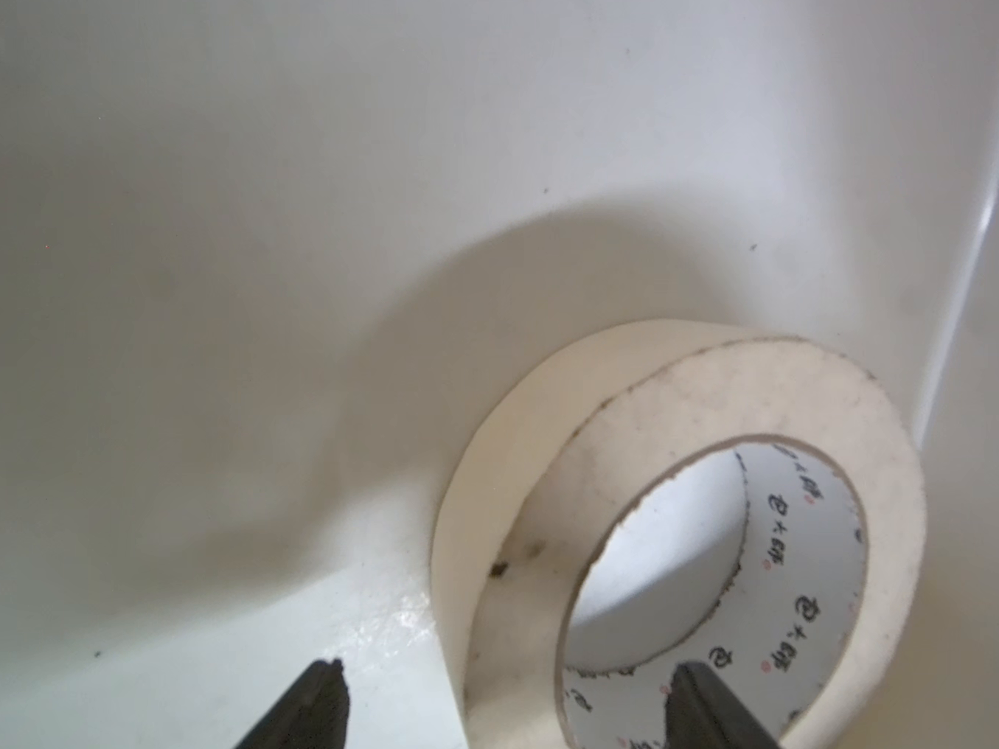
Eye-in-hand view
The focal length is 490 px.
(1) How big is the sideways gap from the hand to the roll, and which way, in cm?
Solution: right 3.6
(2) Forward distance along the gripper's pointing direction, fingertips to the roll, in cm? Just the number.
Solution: 1.5
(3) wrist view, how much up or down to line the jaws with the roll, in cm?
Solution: up 4.2
